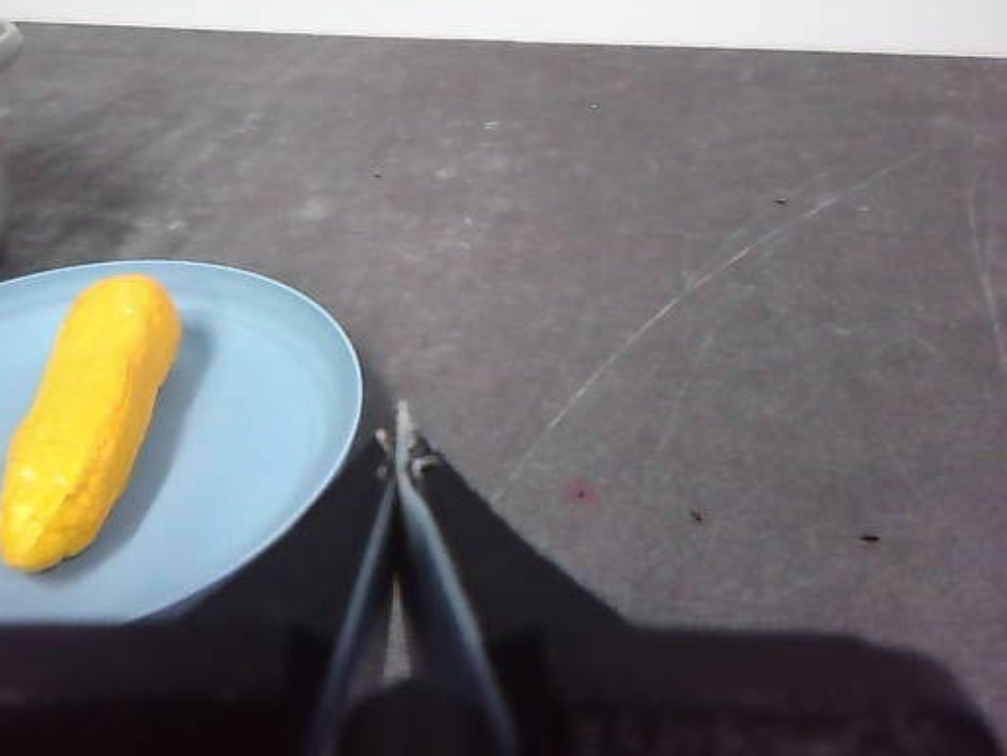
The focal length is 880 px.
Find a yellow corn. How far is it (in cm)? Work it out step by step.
Position in the image: (78, 439)
Edge pixels: (34, 403), (139, 444)
Apparent size = sqrt((139 - 34)^2 + (444 - 403)^2) = 113 px
True size ≈ 3.6 cm
Distance = focal length * true size / apparent size = 880 * 3.6 / 113 = 28.0 cm
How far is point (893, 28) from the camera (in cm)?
66.9
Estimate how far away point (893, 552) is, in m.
0.27
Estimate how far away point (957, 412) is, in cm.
32.4
